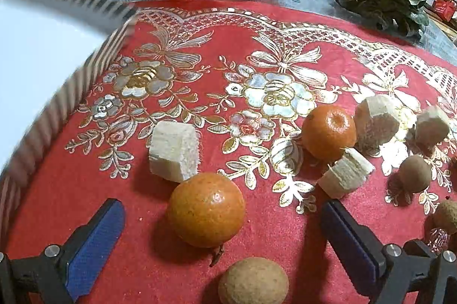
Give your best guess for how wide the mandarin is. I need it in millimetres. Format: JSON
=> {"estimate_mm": 32}
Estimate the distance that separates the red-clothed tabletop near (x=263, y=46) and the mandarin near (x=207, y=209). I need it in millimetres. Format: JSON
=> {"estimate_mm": 166}
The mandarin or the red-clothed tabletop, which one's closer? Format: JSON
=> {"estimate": "mandarin"}
